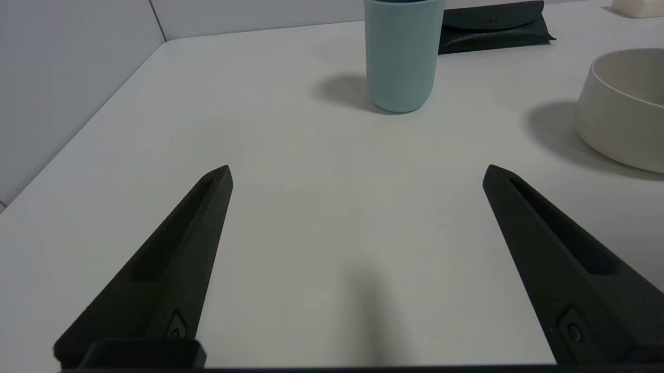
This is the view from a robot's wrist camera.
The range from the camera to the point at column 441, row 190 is 9.7 inches.
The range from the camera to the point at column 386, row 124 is 12.6 inches.
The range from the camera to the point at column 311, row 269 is 8.1 inches.
